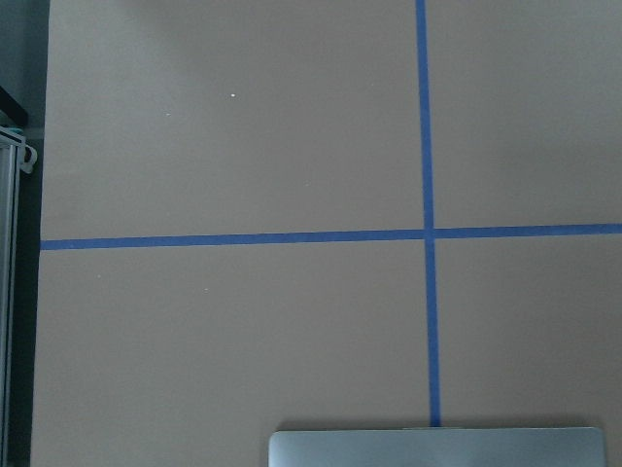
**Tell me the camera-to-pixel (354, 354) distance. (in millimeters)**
About 436 mm

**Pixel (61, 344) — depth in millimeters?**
About 453 mm

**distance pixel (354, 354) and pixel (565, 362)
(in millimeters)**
About 197 mm

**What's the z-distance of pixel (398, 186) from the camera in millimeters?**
About 449 mm

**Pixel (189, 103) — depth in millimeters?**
About 472 mm

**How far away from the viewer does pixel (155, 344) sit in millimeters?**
About 448 mm

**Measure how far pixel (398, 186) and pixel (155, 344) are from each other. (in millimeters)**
About 288 mm

